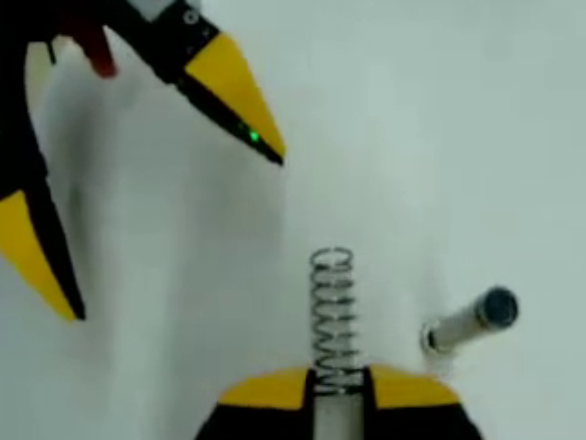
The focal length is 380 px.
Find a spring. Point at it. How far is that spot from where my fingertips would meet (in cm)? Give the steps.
Where the fingertips would meet: pixel (352, 362), depth ≈ 12.5 cm
Spring: pixel (332, 264), depth ≈ 15.0 cm
Forward = object depth − fingertip depth = 15.0 − 12.5 = 2.5 cm
Right of the fingertips ≈ -0.8 cm
Down from the fingertips ≈ -3.1 cm
Total distance = √(forward² + right² + down²) = √(2.5² + (-0.8)² + (-3.1)²) = 4.1 cm
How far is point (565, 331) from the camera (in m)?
0.136
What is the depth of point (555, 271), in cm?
15.0
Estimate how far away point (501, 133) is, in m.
0.187
